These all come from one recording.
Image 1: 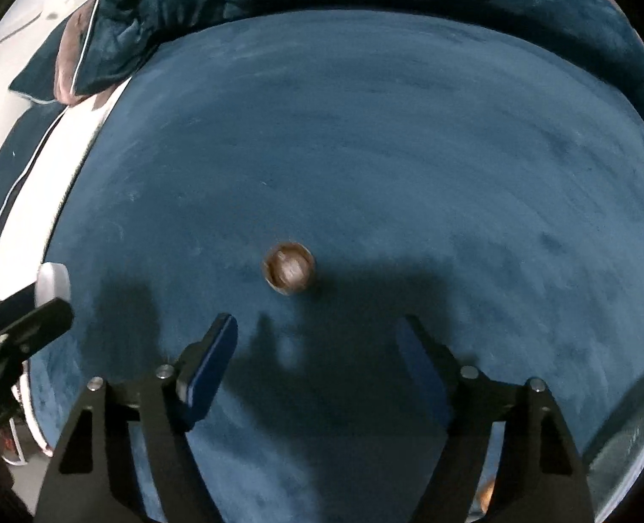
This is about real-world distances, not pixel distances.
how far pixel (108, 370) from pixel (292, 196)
21.5 centimetres
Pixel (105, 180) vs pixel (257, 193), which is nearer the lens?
pixel (257, 193)
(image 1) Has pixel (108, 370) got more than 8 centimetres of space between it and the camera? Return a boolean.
true
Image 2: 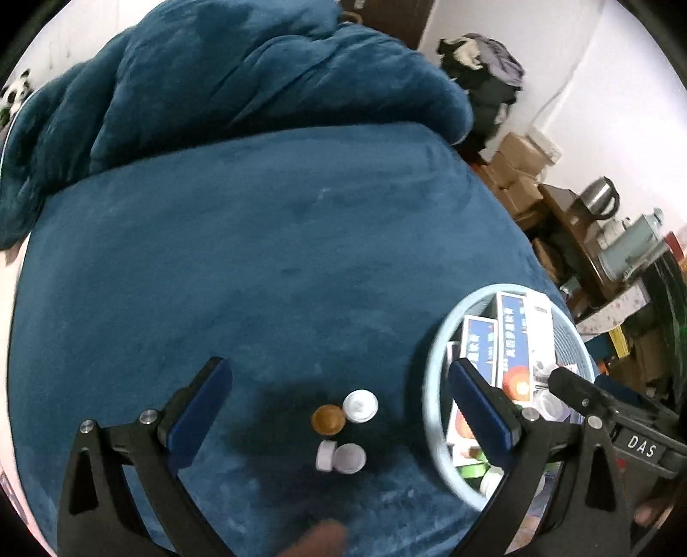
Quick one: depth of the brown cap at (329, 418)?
22.4 centimetres
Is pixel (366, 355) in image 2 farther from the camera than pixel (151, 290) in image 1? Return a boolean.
true
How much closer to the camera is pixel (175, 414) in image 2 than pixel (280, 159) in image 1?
11.4 centimetres
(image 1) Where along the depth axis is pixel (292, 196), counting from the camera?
16.8 centimetres
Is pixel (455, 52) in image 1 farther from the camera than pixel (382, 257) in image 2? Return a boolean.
false
